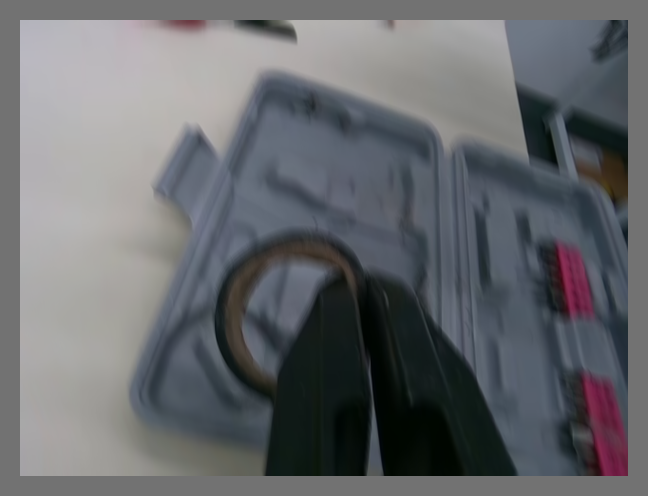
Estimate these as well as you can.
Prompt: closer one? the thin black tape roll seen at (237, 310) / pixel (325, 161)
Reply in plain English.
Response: The nearer one is the thin black tape roll seen at (237, 310).

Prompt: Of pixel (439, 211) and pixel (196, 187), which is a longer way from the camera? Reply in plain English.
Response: Pixel (439, 211) sits farther back.

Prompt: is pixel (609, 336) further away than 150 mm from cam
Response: yes

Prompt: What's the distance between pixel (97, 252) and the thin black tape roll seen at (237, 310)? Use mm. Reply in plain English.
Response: Straight line: 112 mm.

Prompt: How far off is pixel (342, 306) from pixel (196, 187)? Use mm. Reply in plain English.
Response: My estimate is 114 mm.

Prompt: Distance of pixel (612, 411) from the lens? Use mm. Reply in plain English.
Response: The camera is 174 mm from pixel (612, 411).

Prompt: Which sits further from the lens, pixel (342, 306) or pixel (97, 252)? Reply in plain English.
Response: Pixel (97, 252) is more distant.

